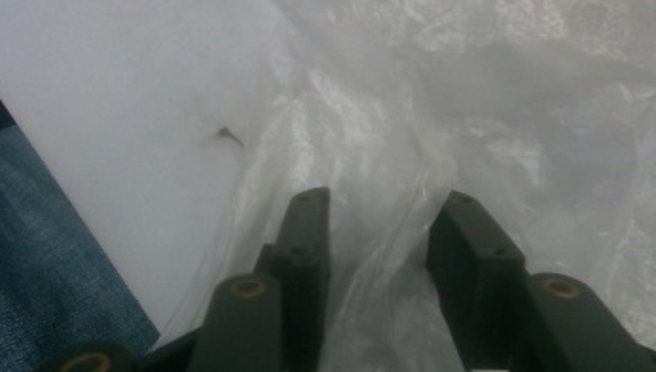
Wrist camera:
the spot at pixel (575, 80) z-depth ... 10.8 centimeters.
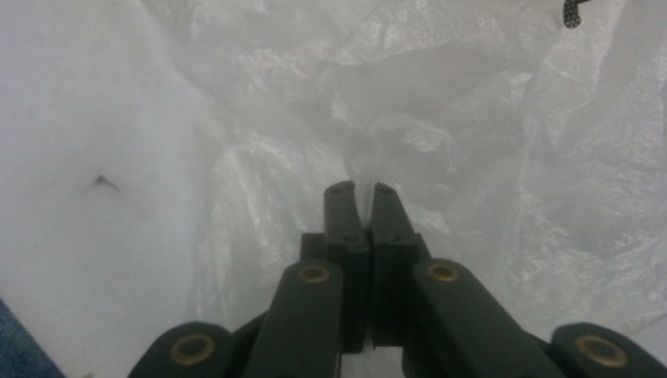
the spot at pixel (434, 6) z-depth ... 15.2 centimeters.
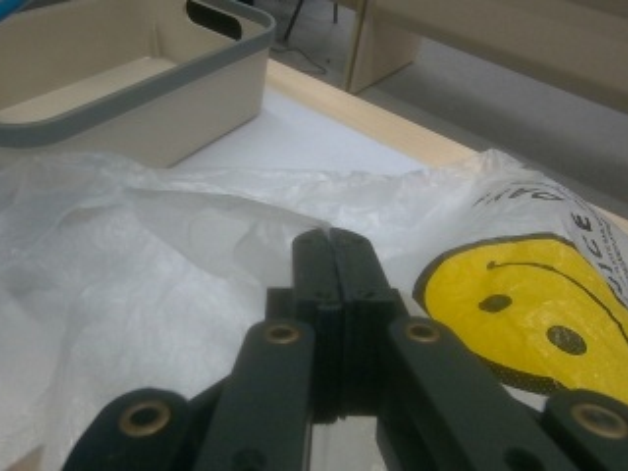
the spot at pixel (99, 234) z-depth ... 26.8 centimeters.
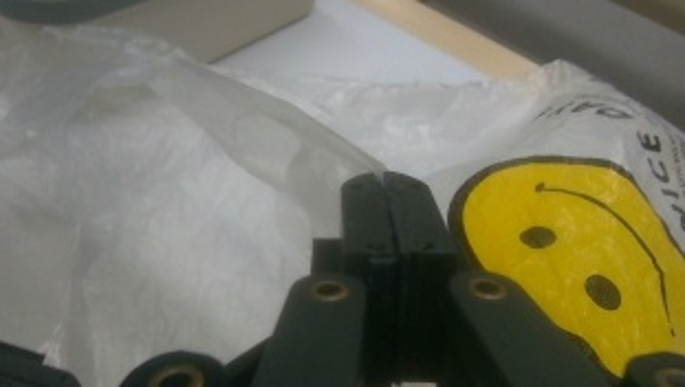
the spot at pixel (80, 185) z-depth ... 27.1 centimeters.
